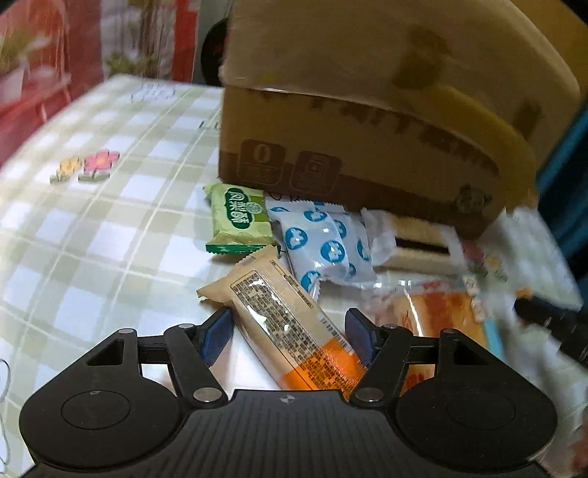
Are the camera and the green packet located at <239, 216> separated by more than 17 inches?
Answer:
No.
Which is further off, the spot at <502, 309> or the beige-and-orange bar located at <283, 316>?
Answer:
The spot at <502, 309>.
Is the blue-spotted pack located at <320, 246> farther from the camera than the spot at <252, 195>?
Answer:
No.
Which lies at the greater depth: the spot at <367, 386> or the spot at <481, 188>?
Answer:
The spot at <481, 188>.
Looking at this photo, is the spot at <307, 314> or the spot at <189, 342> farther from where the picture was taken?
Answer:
The spot at <307, 314>.
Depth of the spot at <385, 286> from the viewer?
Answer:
8.4 inches.
